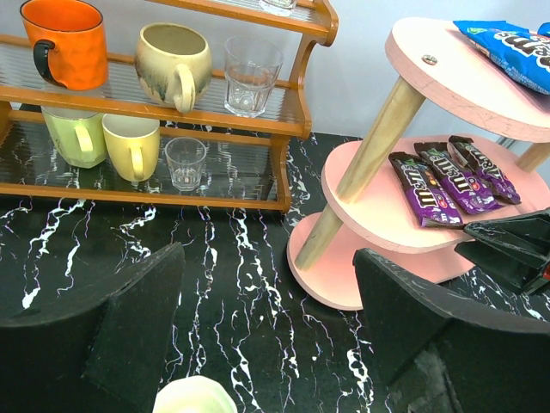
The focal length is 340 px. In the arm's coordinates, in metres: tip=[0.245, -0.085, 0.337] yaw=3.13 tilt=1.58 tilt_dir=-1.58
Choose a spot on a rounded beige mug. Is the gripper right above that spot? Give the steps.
Rounded beige mug: at (173, 60)
Going straight down, the gripper lands at: (217, 379)
Error right in the image ≈ -0.109 m
Error up in the image ≈ 0.320 m
Image right, in the arm's axes = (cos(yaw), sin(yaw)) = (cos(3.13), sin(3.13)) = (-1.000, 0.012)
Image up, in the arm's axes = (-sin(yaw), cos(yaw)) = (-0.012, -1.000)
Move = error right × image right + error up × image up = -0.109 × (-1.000, 0.012) + 0.320 × (-0.012, -1.000) = (0.105, -0.321) m
Target = tip + move = (0.245, -0.085) + (0.105, -0.321) = (0.350, -0.406) m
Distance to move = √(0.105² + (-0.321)²) = 0.338 m
Lined up (within 0.02 m)? 0.338 ≥ 0.02, so no
